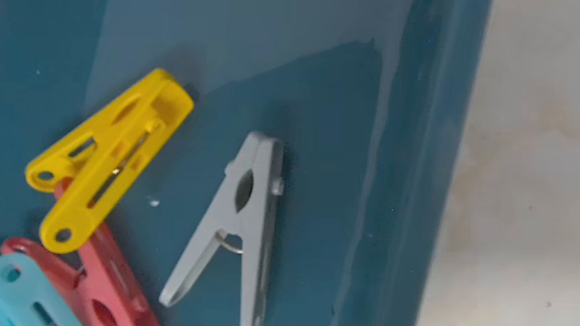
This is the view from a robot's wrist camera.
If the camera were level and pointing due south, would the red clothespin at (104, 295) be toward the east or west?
East.
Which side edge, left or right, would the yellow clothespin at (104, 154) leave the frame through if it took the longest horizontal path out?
Right.
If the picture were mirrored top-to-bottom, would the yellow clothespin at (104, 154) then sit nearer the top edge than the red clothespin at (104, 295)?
No.
